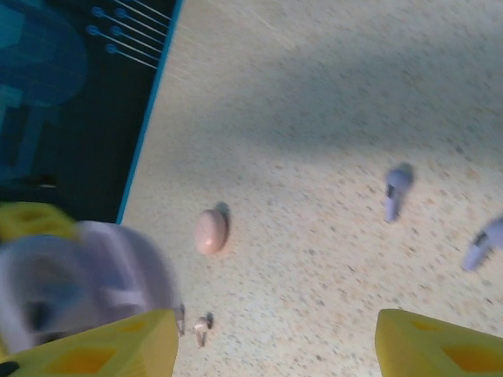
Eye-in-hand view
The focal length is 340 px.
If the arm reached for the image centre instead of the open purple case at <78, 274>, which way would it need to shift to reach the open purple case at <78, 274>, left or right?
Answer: Left
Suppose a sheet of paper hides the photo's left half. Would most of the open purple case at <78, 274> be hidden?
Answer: Yes
